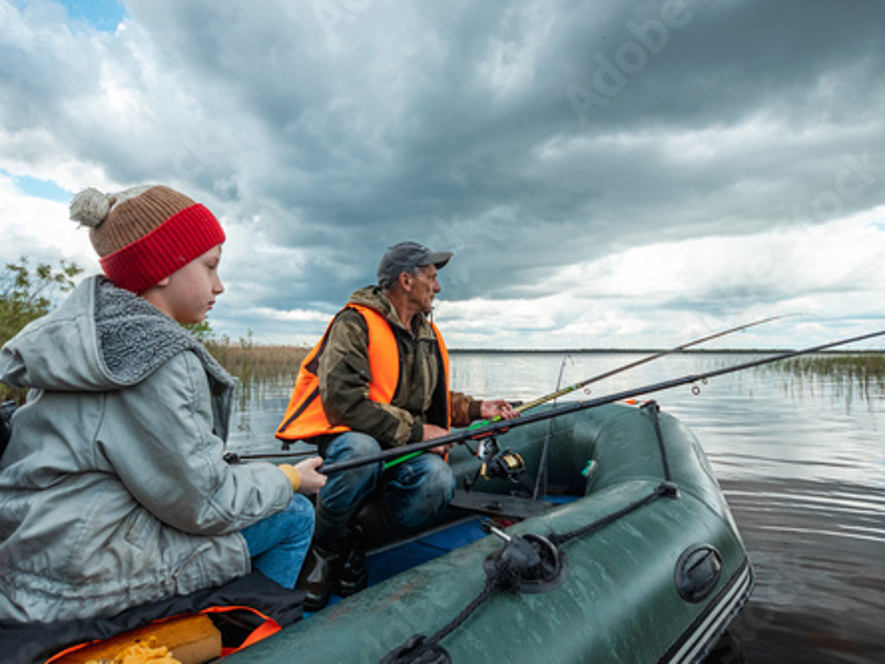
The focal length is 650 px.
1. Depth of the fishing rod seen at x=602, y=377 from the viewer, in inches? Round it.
Around 106 inches.
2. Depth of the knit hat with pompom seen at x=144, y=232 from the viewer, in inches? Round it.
Around 47 inches.
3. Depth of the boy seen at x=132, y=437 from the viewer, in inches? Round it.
Around 41 inches.
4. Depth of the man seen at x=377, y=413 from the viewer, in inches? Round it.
Around 74 inches.
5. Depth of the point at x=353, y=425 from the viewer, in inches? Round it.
Around 74 inches.
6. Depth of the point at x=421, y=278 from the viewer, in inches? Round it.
Around 84 inches.
